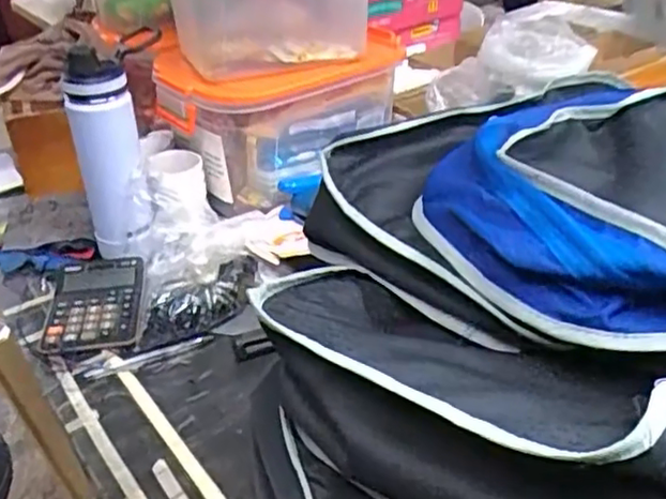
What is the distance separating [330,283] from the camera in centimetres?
54.5

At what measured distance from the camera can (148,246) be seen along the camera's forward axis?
2.845 ft

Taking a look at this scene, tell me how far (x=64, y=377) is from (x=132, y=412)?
3.86 inches

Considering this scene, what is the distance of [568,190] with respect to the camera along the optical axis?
1.522ft

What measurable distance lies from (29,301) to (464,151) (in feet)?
1.817

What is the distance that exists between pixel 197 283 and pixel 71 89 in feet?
0.842

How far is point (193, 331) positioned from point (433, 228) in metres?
0.319

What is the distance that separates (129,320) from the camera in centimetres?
75.2

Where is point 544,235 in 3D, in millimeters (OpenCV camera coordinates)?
(141, -10, 448)

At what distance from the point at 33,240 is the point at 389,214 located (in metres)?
0.553

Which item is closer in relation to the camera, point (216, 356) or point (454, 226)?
point (454, 226)

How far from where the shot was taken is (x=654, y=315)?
16.47 inches

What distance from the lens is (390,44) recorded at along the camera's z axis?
1075 millimetres

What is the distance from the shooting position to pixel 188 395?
0.684 metres

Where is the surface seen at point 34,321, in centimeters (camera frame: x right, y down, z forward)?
(-34.5, 8.4, 78.0)

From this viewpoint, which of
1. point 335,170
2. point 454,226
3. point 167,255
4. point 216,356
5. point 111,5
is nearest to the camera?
point 454,226

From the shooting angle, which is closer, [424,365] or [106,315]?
[424,365]

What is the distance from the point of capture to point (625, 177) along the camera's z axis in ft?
1.759

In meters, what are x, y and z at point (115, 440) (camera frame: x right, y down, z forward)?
(-0.204, 0.179, 0.632)

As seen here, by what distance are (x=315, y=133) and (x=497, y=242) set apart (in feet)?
1.721

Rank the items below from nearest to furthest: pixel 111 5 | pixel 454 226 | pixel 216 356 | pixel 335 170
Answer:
pixel 454 226 → pixel 335 170 → pixel 216 356 → pixel 111 5

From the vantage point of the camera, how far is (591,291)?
1.374ft

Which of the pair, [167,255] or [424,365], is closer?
[424,365]
